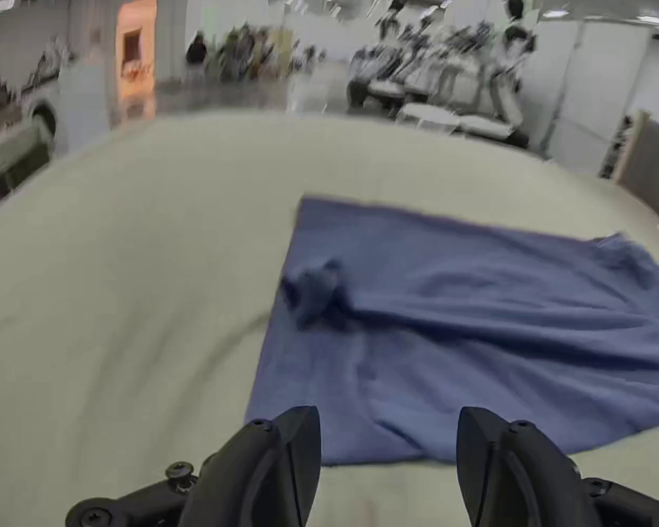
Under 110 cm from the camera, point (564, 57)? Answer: no
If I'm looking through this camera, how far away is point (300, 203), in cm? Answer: 35.7
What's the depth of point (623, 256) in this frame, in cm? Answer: 30.5
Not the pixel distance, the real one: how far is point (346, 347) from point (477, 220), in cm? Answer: 28.6
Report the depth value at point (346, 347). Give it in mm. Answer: 208
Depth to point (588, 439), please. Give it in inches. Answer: 5.4
